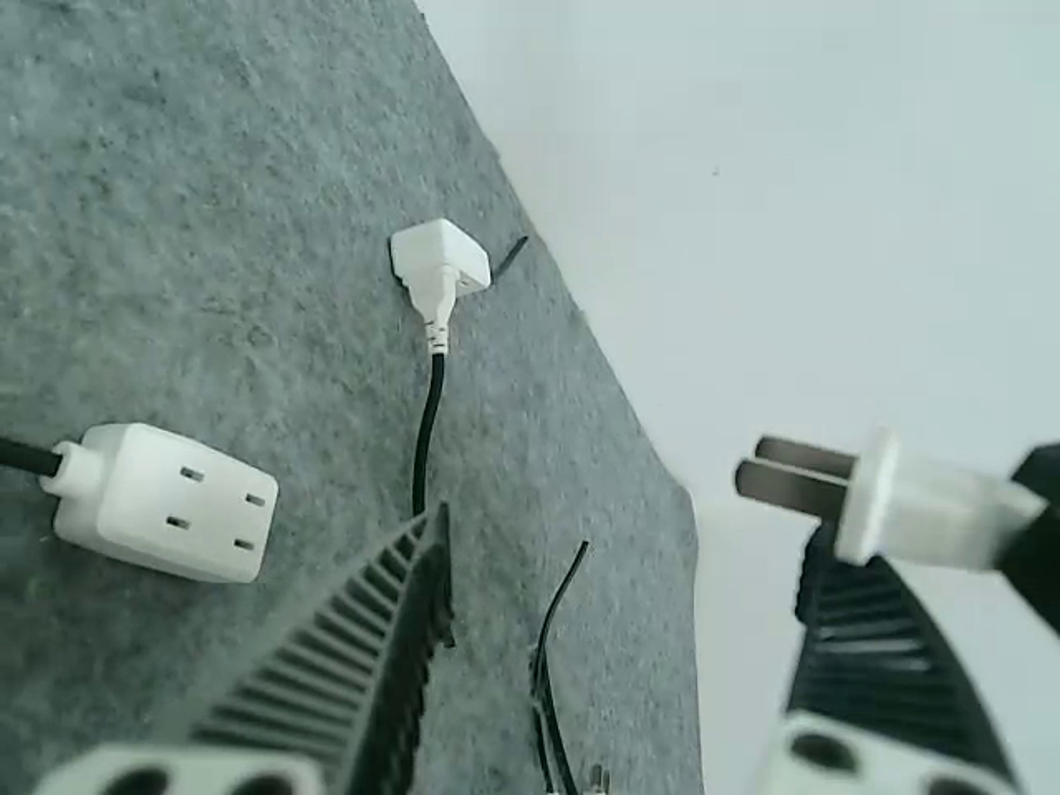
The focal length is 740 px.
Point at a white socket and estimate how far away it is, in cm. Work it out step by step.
Pixel: (158, 505)
Endpoints: (137, 565), (176, 434)
Apparent size = √((176 - 137)² + (565 - 434)²) = 137 px
Real size ≈ 3.1 cm
Depth = focal length · real size / apparent size = 740 · 3.1 / 137 = 16.7 cm
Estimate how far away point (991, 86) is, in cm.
41.5
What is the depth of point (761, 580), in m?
0.760
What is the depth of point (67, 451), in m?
0.162
